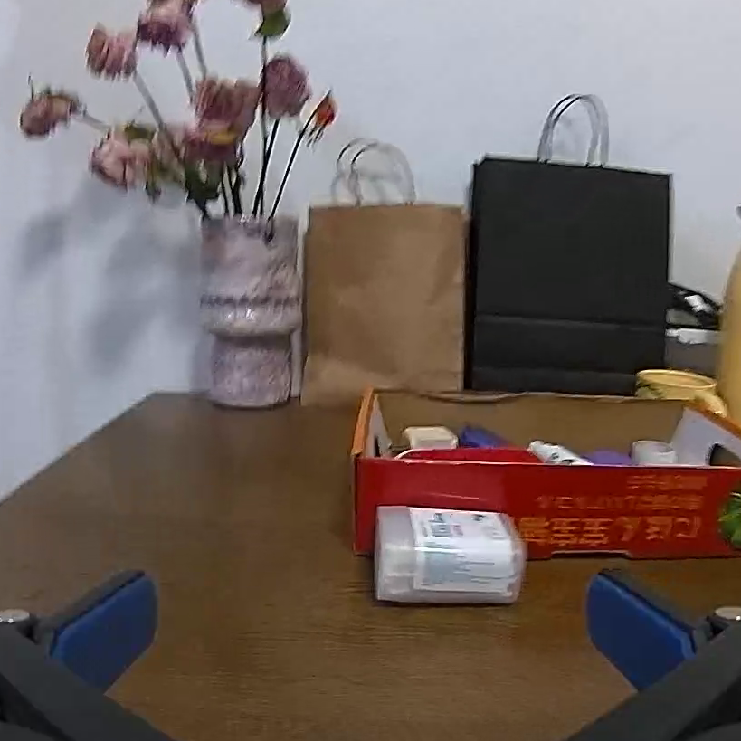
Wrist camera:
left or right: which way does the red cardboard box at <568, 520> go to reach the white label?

left

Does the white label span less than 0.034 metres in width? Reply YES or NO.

NO

